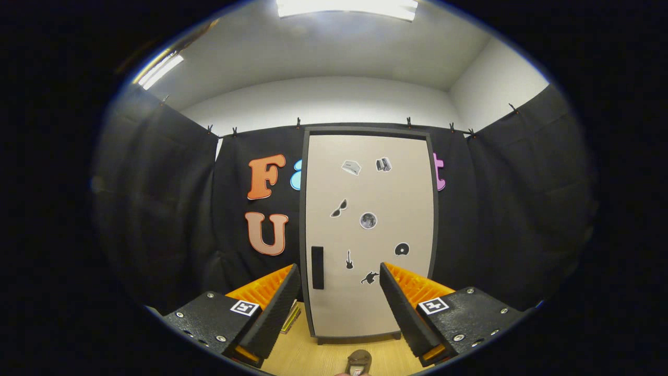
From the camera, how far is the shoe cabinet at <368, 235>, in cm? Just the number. 38.4
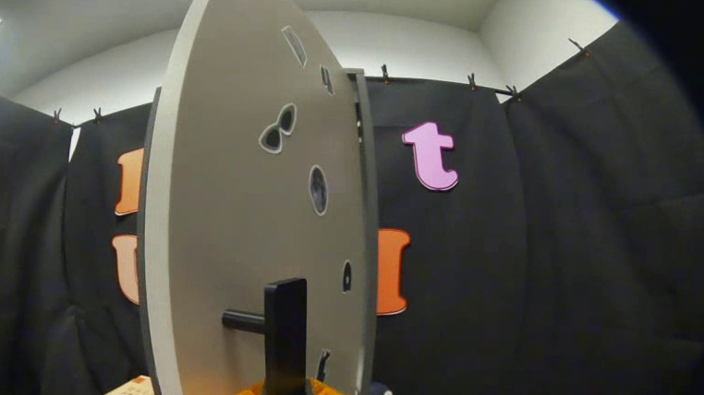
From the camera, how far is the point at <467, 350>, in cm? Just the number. 79.9
